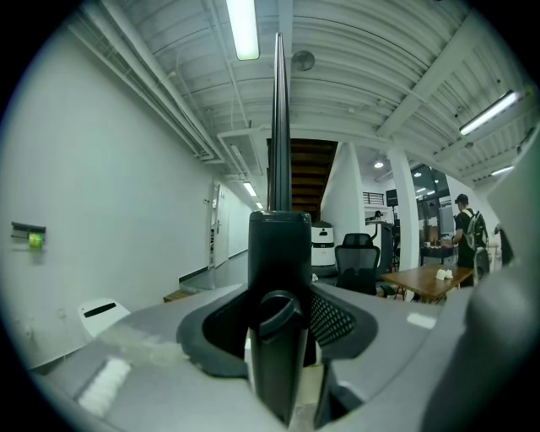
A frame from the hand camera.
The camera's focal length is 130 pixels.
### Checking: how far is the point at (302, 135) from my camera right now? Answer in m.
1.74 metres

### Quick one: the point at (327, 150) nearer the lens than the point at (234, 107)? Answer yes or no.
No

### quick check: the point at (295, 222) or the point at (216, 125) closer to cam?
The point at (295, 222)

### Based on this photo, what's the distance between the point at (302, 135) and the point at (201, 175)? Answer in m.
2.07 metres

